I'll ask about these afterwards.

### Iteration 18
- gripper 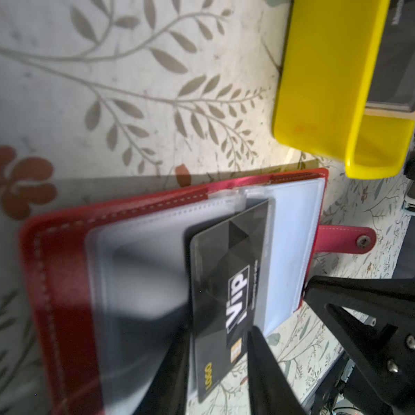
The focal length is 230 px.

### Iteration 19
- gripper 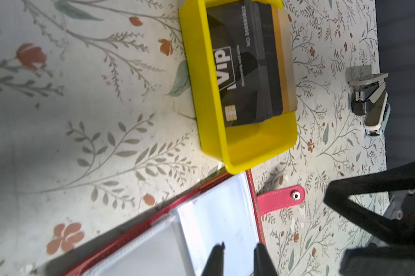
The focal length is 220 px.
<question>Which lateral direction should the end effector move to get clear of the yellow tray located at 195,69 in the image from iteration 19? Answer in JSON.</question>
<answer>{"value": "right"}</answer>
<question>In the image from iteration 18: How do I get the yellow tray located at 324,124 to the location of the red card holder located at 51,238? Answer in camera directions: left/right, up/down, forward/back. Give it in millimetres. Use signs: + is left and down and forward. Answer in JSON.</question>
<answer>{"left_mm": 82, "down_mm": 37, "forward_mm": -31}</answer>
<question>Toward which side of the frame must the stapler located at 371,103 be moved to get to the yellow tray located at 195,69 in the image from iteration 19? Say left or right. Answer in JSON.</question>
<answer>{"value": "left"}</answer>
